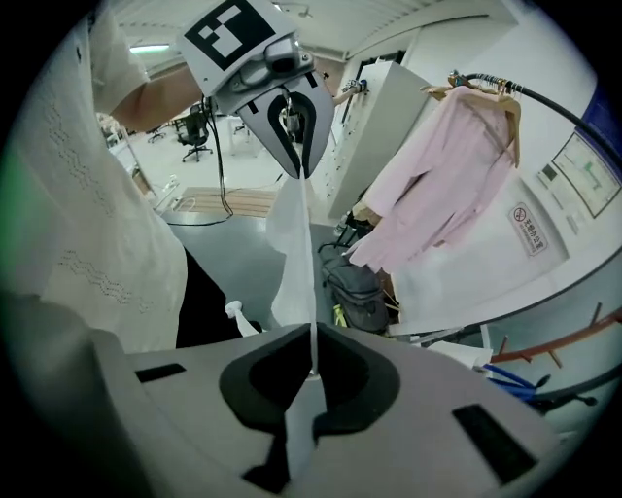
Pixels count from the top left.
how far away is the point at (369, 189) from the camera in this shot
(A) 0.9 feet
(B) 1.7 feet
(B)
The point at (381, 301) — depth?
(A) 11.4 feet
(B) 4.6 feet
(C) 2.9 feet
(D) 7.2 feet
(C)
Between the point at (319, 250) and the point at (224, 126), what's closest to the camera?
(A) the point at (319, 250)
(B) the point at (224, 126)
(A)
